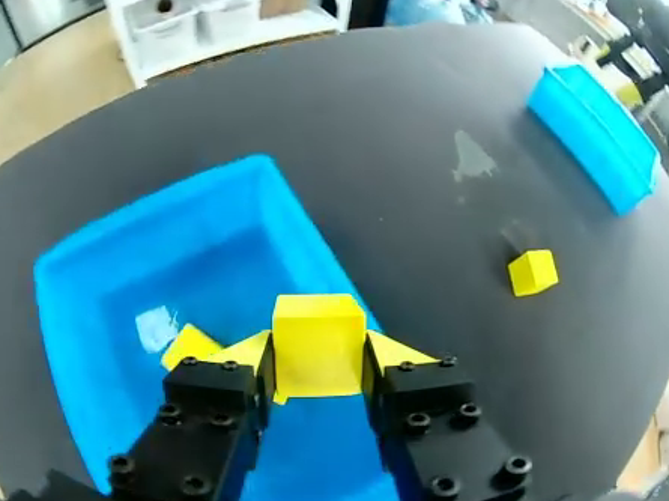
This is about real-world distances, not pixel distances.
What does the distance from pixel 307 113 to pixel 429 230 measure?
0.534 feet

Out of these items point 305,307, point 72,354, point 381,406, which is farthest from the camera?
point 72,354

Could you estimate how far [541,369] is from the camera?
8.62 inches

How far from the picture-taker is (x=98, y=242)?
14.9 centimetres

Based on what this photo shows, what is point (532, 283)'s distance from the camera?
0.223 meters

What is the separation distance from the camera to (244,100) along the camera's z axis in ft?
0.945

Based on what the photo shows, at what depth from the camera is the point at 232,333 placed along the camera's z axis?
0.665ft

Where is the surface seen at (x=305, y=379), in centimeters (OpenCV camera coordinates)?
(-1.0, 4.9, 11.2)

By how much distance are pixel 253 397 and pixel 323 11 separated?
6.351ft

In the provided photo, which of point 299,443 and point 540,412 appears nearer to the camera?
point 299,443

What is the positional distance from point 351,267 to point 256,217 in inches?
3.08

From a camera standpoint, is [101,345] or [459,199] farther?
[459,199]

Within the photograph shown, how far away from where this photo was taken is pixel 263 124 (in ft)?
0.910

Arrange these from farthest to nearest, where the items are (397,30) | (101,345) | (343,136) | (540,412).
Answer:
(397,30) > (343,136) > (540,412) > (101,345)

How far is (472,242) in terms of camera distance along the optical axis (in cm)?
25.8

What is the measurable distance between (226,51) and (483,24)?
3.995 ft

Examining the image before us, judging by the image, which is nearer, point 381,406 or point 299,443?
point 381,406

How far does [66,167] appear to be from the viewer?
22.4 cm

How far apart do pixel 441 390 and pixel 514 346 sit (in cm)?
20.0

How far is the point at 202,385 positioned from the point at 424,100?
359 mm

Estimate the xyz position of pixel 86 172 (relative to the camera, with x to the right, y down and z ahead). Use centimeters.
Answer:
(-23.6, -6.8, 22.7)

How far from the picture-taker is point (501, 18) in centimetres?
215.0

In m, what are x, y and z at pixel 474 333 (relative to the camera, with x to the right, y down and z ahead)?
(0.109, 0.067, 0.226)
